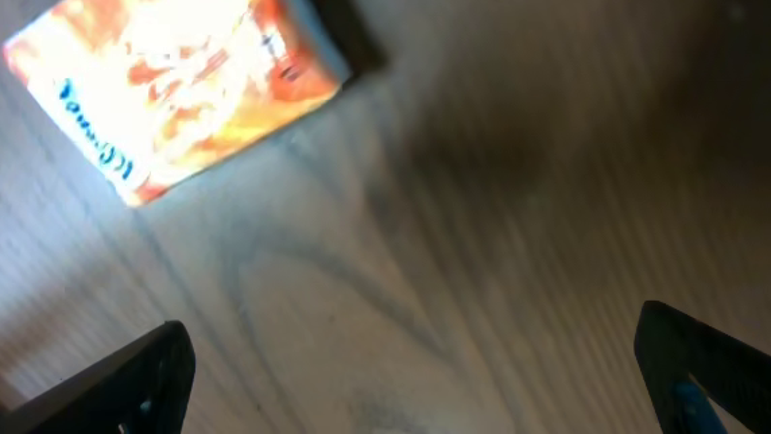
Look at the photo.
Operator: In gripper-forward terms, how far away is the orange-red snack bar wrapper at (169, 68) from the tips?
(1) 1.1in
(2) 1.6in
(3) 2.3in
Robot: (2) 1.6in
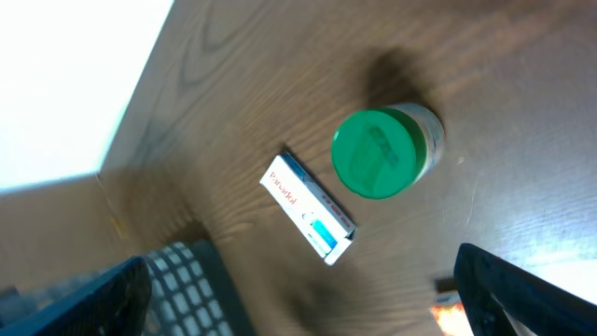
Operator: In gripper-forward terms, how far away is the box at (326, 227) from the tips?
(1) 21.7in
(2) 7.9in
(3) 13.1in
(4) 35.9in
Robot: (2) 7.9in
